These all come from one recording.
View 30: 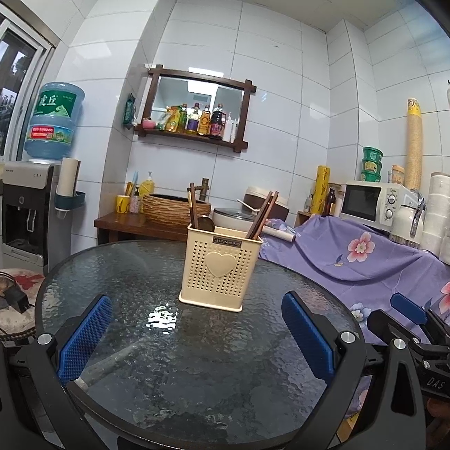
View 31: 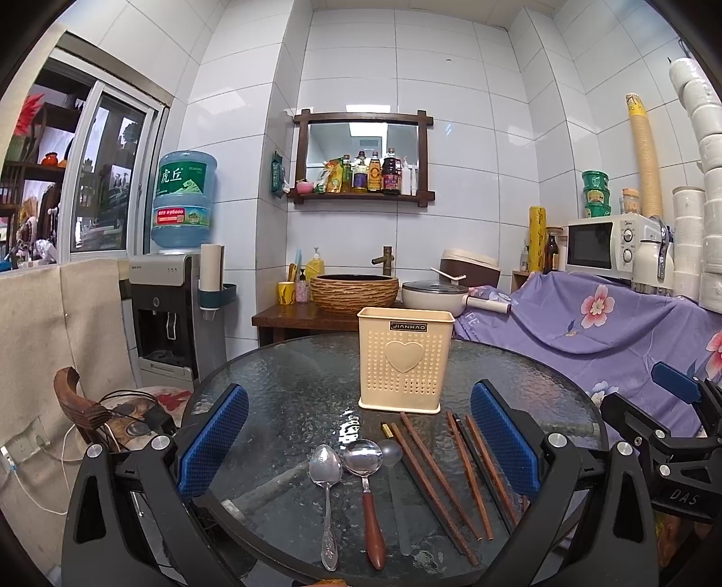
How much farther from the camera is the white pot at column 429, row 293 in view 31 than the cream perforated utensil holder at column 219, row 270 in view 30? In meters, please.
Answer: 0.624
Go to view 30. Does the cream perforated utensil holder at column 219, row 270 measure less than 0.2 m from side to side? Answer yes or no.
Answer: Yes.
